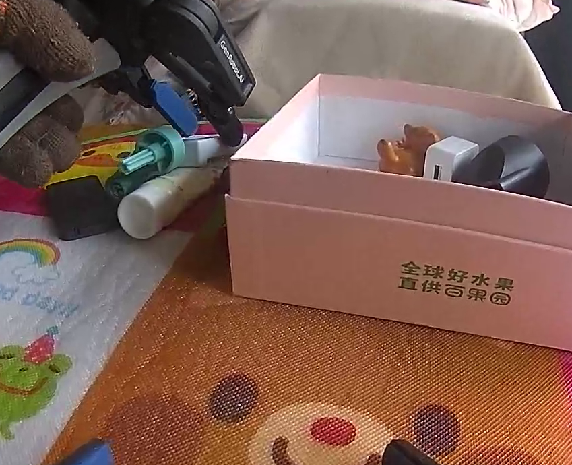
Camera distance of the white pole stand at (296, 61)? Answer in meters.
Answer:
Not found.
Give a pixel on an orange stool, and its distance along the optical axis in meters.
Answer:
No orange stool visible.
depth of the surface at (343, 401)
Answer in meters.
Answer:
~0.178 m.
What is the distance between the camera and the bright cartoon play mat at (238, 385)? Answer in meters.
Answer:
~0.184 m.
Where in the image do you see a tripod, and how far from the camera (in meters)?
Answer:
Not in the image.
